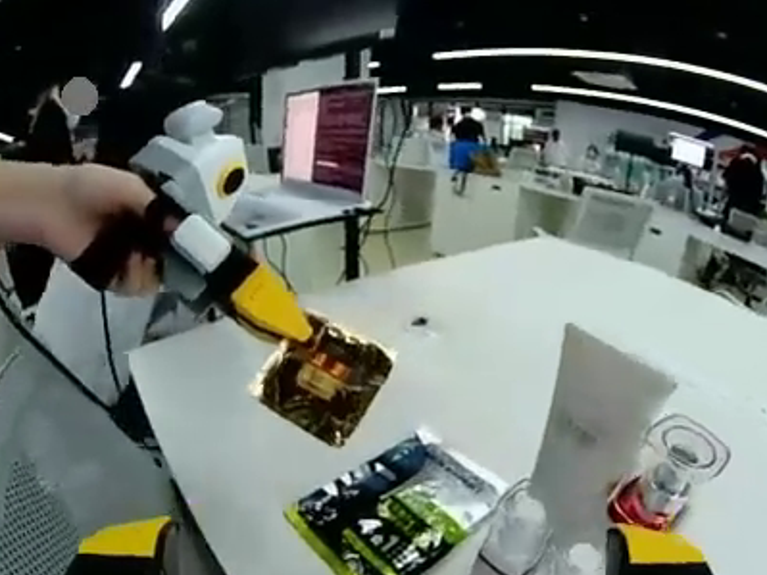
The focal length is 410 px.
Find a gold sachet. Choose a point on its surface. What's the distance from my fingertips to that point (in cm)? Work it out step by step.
Where the fingertips would meet: pixel (418, 507), depth ≈ 12.8 cm
Gold sachet: pixel (318, 381), depth ≈ 22.4 cm
Forward = object depth − fingertip depth = 22.4 − 12.8 = 9.6 cm
Right of the fingertips ≈ -4.8 cm
Down from the fingertips ≈ -3.3 cm
Total distance = √(forward² + right² + down²) = √(9.6² + (-4.8)² + (-3.3)²) = 11.2 cm
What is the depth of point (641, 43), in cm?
286.8
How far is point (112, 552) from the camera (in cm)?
7.3
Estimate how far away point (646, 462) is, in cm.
14.5
